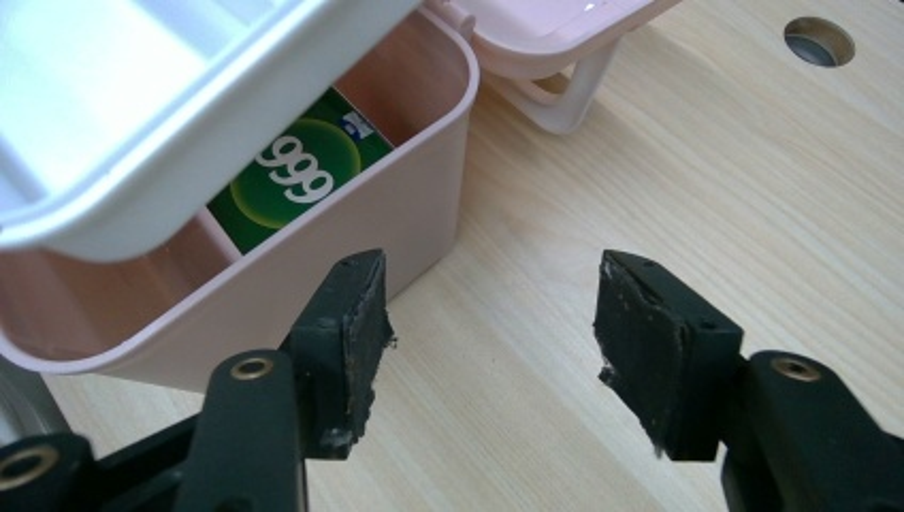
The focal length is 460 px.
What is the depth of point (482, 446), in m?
0.225
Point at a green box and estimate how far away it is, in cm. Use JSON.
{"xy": [331, 144], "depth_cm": 19.4}
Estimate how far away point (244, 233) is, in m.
0.179
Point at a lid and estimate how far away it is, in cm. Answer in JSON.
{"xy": [118, 167], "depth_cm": 9.8}
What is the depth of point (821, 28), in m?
0.343
